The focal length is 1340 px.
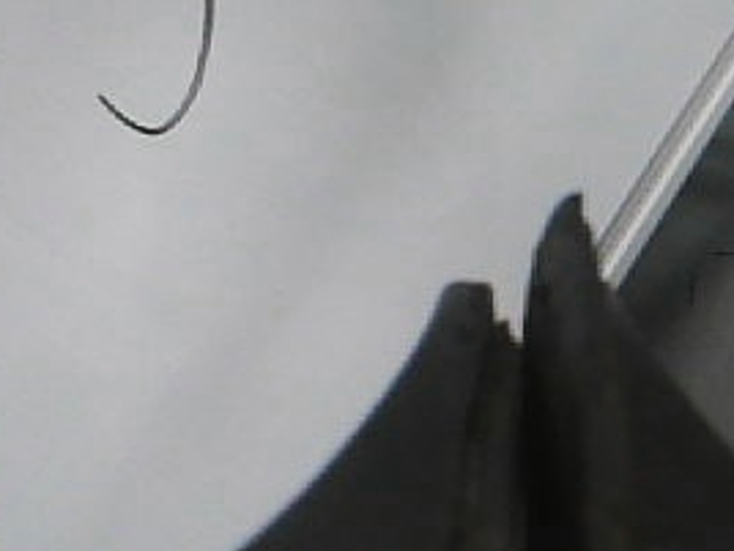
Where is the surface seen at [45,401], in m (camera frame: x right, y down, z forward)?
(-0.084, 0.032, 0.380)

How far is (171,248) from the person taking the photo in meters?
0.39

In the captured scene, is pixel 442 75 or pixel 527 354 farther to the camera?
pixel 442 75

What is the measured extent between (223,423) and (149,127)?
8.8 centimetres

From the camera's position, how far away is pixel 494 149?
1.471 feet

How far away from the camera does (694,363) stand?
4.357 ft

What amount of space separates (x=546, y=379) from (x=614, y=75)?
14.84 inches

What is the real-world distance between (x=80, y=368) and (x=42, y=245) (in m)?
0.04

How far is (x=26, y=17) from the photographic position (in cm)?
37.0

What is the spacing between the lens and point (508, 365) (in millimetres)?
119

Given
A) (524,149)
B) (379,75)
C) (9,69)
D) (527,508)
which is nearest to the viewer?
(527,508)

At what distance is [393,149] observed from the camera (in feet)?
1.40

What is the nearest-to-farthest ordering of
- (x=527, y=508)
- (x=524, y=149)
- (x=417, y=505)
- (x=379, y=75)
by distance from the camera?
(x=417, y=505) < (x=527, y=508) < (x=379, y=75) < (x=524, y=149)

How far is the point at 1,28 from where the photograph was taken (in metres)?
0.37

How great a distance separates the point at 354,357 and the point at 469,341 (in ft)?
1.04

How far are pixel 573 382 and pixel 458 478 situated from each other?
0.66 inches

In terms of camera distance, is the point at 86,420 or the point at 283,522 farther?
the point at 86,420

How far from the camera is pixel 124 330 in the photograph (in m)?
0.39

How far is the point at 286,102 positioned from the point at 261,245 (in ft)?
0.14

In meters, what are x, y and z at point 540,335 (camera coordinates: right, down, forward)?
(0.015, 0.005, 0.116)

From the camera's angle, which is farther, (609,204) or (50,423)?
(609,204)

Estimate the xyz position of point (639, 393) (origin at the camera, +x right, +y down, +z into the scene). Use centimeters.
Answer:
(2.0, 0.9, 10.1)

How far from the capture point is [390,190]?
42.9 cm
